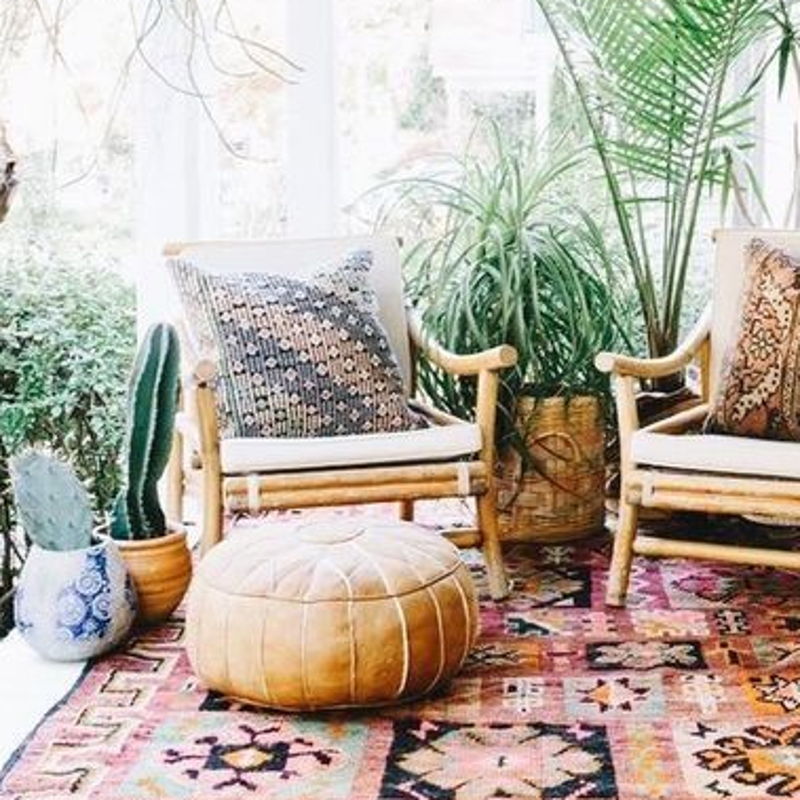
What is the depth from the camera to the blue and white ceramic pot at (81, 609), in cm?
331.1
